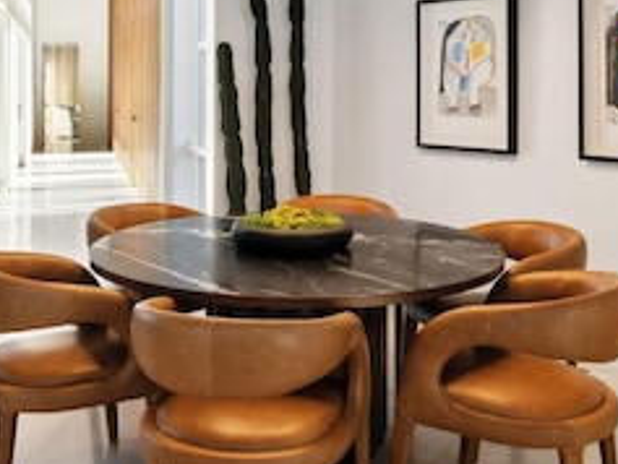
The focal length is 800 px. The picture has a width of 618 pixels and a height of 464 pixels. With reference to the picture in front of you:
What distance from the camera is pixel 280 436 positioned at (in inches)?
81.6

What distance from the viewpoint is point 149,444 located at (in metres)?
2.12

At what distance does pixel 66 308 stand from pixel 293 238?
2.46 feet

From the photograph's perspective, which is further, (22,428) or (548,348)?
(22,428)

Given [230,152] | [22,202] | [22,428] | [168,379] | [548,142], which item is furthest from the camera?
[22,202]

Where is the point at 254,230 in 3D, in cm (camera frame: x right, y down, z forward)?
(-19, -1, 273)

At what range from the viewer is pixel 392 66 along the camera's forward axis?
5160mm

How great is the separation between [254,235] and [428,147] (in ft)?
7.93

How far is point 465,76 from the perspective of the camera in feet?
14.9

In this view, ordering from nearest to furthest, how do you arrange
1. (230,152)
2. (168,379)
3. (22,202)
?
(168,379), (230,152), (22,202)

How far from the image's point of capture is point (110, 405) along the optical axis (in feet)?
9.29

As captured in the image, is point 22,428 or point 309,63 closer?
point 22,428

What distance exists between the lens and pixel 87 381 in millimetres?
2497

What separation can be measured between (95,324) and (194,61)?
163 inches

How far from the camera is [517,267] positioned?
10.0ft

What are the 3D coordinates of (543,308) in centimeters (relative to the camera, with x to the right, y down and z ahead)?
(63, 20, 223)

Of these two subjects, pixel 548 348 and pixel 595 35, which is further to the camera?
pixel 595 35

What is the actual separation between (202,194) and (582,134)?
3.02 m

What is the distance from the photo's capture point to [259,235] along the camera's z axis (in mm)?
2720

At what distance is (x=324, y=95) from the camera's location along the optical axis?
5.56m

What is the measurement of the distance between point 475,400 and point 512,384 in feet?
0.49

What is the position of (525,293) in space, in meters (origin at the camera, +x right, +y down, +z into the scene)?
(0.70, 0.19, 2.67)

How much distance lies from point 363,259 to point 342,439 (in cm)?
73
